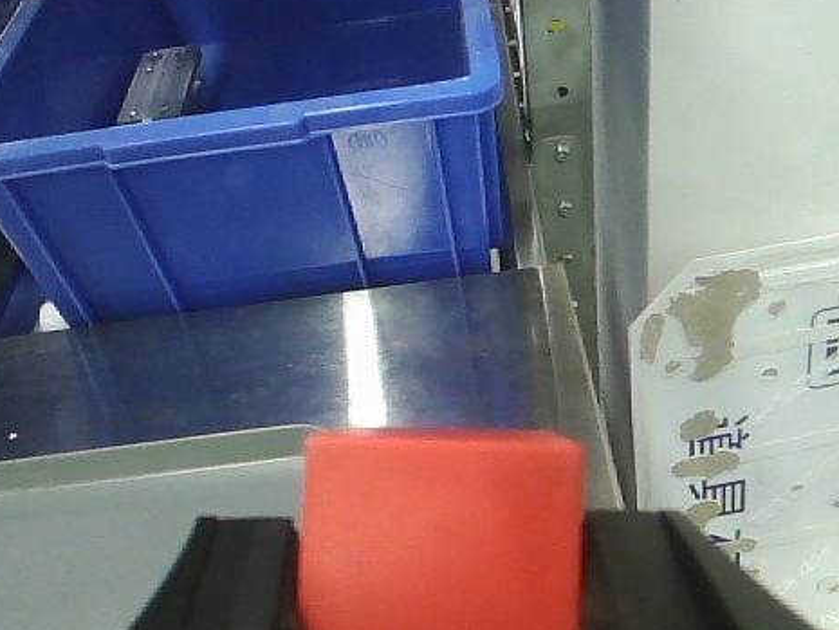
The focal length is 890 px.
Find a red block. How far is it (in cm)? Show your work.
Location: (442, 535)
Edges: (300, 575), (580, 583)
Span in pixels = sqrt((580 - 300)^2 + (583 - 575)^2) = 280 px
Actual span: about 3.2 cm
Depth = focal length * actual span / span in pixels = 890 * 3.2 / 280 = 10.2 cm
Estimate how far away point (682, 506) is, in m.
0.988
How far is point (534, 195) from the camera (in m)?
0.695
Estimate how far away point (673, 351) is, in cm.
87.3
